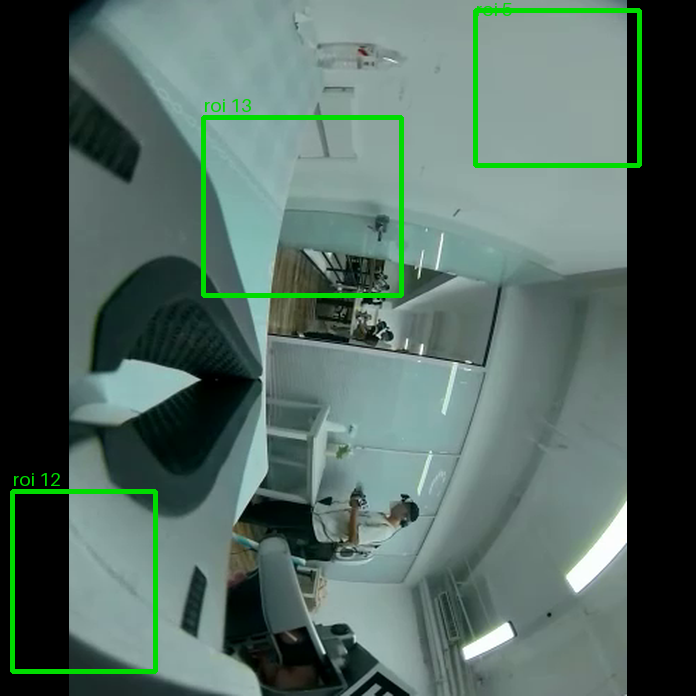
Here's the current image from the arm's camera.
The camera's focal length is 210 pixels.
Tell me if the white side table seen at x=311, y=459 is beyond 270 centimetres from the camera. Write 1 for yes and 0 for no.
0
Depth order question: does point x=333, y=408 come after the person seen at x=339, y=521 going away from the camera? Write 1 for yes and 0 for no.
1
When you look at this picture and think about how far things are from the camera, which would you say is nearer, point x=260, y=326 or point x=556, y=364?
Point x=260, y=326.
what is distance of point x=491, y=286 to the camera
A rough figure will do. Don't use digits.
Two hundred thirteen centimetres.
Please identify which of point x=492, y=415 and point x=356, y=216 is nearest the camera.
Point x=356, y=216.
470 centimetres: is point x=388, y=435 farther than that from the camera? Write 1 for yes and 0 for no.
0
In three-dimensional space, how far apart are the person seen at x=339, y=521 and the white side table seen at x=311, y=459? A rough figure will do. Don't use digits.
Sixty-four centimetres.
